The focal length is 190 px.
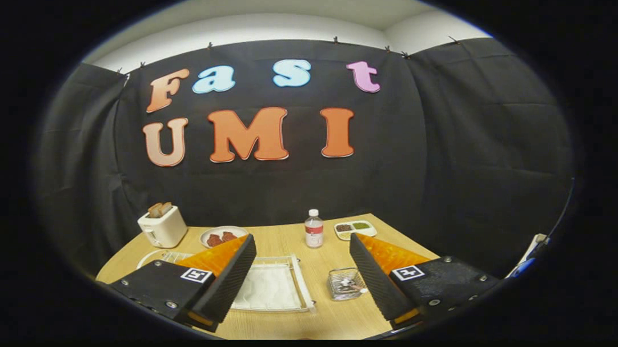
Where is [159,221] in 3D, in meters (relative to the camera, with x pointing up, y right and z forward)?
(-0.197, -0.521, 0.479)

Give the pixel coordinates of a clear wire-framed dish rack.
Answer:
(275, 285)

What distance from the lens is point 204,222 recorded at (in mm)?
800

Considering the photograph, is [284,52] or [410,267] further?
[284,52]

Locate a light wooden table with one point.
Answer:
(320, 314)

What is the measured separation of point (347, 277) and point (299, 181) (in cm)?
54.3

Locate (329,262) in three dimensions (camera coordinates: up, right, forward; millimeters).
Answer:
(-325, 71, 534)

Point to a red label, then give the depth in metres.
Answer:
(314, 229), 0.582 metres

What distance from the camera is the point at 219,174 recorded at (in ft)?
2.56

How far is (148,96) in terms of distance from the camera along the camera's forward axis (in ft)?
2.07

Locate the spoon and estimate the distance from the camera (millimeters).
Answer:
(348, 283), 370 millimeters

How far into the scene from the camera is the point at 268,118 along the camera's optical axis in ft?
2.55

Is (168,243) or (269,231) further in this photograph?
(269,231)

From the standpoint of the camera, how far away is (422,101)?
2.877 feet

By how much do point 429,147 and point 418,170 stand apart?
0.17 meters

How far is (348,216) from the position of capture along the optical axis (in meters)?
0.92

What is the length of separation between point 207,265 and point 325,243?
64.1 cm

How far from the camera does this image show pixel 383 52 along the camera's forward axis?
817 millimetres

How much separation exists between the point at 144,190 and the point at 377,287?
112.5 cm

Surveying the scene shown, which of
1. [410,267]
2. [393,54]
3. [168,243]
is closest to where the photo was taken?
[410,267]

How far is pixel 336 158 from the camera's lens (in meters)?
0.86
